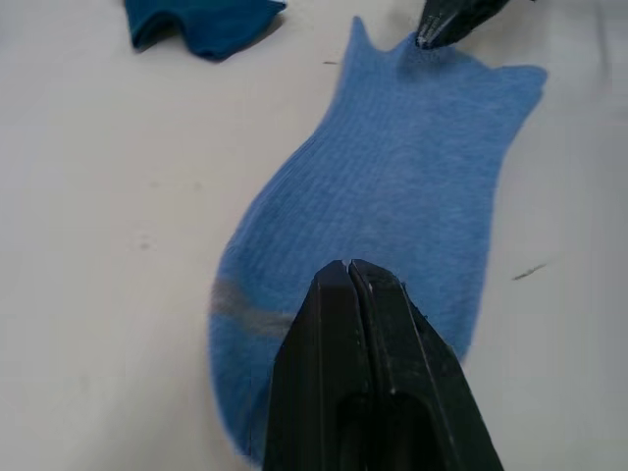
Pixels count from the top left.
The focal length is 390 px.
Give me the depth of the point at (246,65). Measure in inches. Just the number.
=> 8.1
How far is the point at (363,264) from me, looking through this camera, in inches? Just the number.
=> 3.5
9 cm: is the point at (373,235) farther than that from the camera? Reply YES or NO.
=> YES.
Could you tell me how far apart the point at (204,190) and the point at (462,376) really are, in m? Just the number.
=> 0.110
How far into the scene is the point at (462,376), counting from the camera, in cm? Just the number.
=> 6.3
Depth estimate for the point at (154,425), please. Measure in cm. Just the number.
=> 9.7
